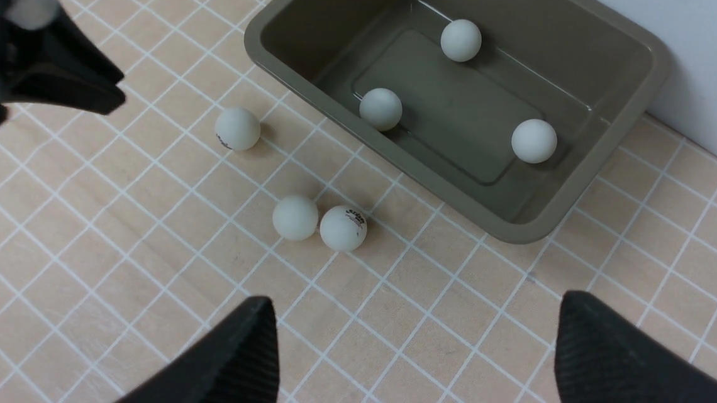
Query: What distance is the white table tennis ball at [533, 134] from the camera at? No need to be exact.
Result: It's 51 cm away.
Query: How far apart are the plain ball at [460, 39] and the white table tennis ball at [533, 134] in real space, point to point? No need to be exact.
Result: Approximately 12 cm.
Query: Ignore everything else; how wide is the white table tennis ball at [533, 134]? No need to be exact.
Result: Somewhere near 4 cm.
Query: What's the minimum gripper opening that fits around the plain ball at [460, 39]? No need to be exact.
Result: Just about 4 cm.
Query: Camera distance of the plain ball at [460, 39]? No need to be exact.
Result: It's about 55 cm away.
